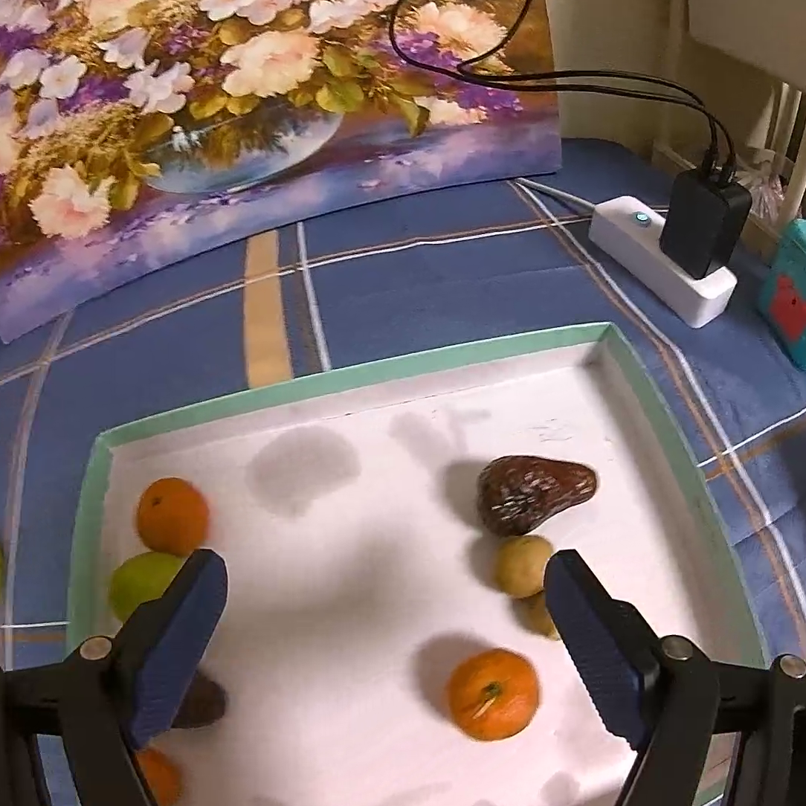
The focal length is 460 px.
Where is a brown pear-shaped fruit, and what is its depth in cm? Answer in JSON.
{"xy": [523, 490], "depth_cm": 17.3}
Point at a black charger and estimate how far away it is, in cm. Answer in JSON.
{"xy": [708, 211], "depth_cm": 19.0}
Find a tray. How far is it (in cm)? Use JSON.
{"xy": [337, 483], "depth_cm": 21.7}
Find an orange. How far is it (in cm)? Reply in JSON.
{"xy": [494, 694], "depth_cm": 13.3}
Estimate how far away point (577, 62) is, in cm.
32.6
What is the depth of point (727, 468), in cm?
19.0
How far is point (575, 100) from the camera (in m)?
0.375
